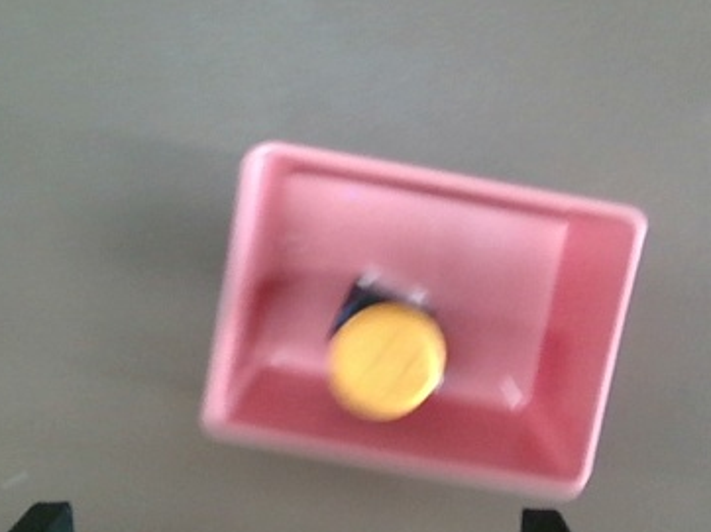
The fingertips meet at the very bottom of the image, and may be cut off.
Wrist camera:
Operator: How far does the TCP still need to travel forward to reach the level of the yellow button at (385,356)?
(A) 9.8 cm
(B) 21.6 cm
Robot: (A)
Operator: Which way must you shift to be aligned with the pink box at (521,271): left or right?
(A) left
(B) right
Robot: (B)
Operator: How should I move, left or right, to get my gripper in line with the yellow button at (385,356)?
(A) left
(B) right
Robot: (B)
